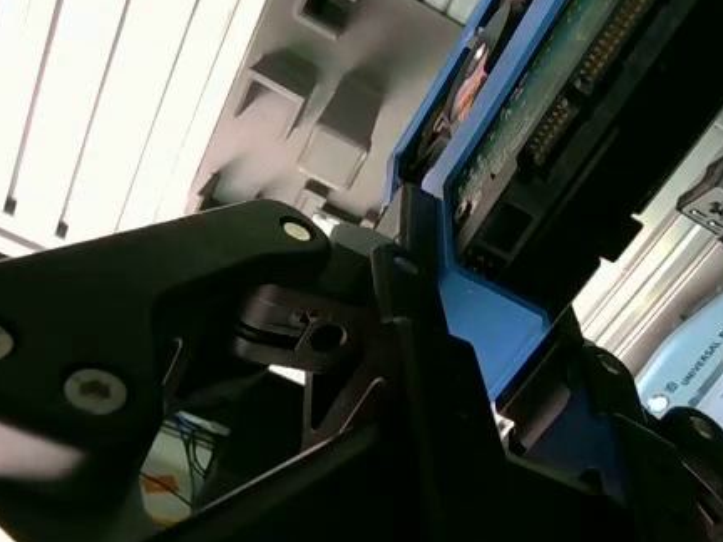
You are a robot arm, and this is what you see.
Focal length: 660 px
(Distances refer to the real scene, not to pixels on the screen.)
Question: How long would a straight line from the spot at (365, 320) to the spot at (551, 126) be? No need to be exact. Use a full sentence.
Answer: As the crow flies, the spot at (365, 320) to the spot at (551, 126) is 0.05 metres.

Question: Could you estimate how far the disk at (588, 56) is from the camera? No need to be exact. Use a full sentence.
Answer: The range from the camera to the disk at (588, 56) is 0.12 metres.

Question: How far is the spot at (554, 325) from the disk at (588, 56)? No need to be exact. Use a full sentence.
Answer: From the spot at (554, 325) to the disk at (588, 56) it is 0.05 metres.

